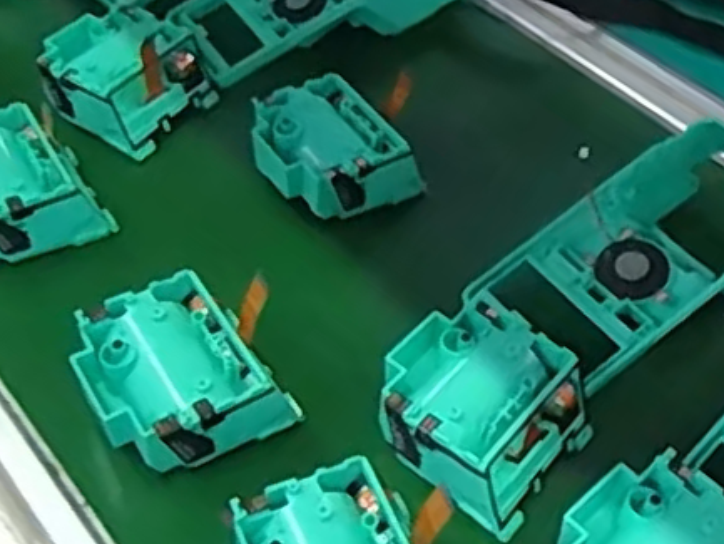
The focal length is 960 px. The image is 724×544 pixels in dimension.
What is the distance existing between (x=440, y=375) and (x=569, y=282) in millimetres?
102

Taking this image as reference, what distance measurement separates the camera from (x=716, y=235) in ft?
1.68

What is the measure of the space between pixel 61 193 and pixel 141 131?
3.40 inches

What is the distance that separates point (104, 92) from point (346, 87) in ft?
0.43

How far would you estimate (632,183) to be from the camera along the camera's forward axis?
0.49 metres

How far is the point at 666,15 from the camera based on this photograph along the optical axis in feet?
2.13

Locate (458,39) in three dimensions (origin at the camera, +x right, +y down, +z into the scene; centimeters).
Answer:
(6.2, -14.9, 61.8)

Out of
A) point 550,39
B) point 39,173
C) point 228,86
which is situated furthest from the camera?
point 550,39

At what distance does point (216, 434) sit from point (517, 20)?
15.41 inches

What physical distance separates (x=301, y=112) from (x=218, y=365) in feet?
0.59

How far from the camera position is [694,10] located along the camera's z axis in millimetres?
652

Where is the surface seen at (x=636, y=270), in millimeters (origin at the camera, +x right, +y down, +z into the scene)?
(135, -1, 472)

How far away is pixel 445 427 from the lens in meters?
0.38

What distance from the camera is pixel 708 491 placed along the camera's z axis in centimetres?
36.7

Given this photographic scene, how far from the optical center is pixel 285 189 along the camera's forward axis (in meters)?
0.51

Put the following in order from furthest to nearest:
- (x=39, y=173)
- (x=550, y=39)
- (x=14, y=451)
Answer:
(x=550, y=39) > (x=39, y=173) > (x=14, y=451)

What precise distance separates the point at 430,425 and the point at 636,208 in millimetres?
192

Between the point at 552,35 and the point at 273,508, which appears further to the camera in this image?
the point at 552,35

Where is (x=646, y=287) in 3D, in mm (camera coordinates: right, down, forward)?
(139, 7, 468)

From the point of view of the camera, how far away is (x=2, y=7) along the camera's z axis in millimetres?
645

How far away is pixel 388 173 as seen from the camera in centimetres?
50.0

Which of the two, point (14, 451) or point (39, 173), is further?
point (39, 173)

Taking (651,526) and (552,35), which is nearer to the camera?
(651,526)
